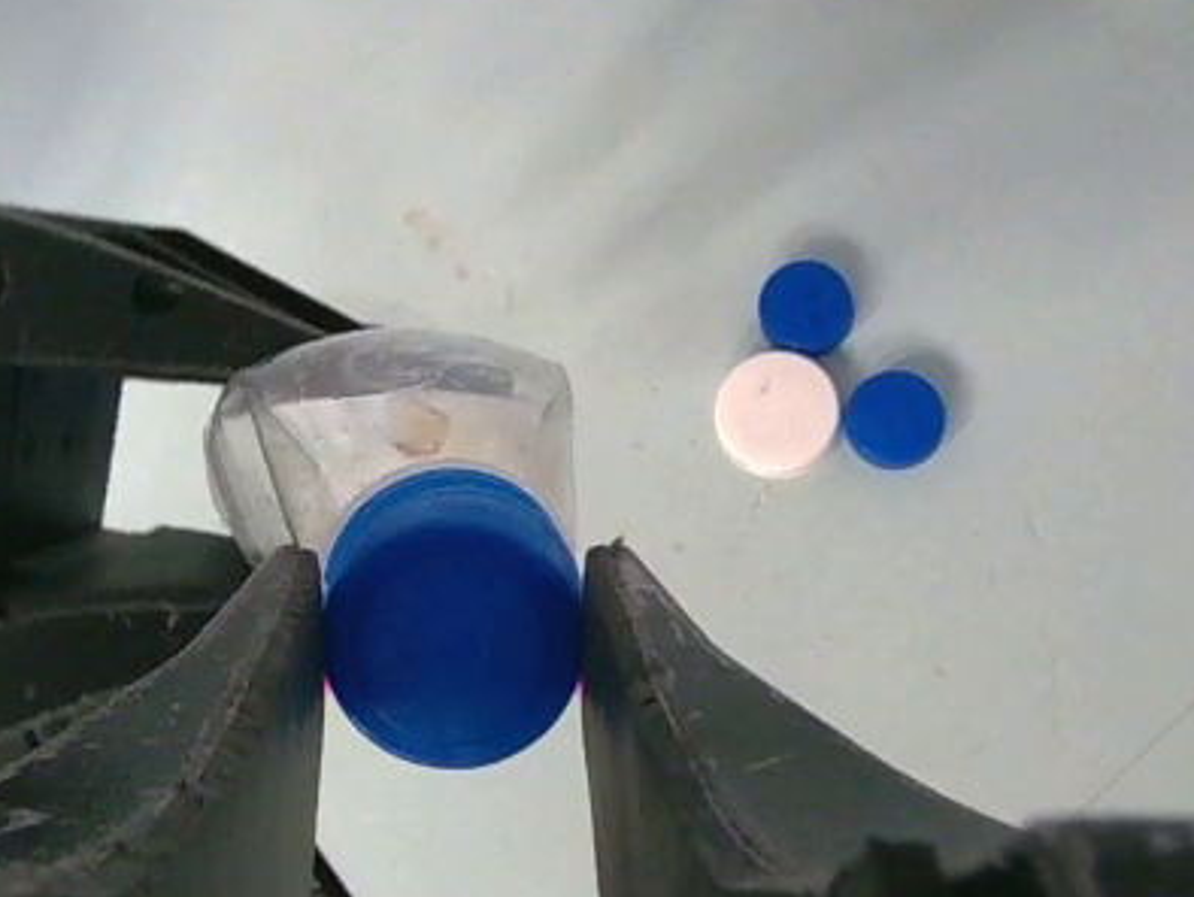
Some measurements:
Question: If the round blue plastic cap at [807, 301] were pushed to the left in the image, would it end up nearer the photo's centre?
Options: no | yes
Answer: yes

Question: If only the right half of the picture were kept, would the white cap at [780, 392] be cropped out?
Options: no | yes
Answer: no

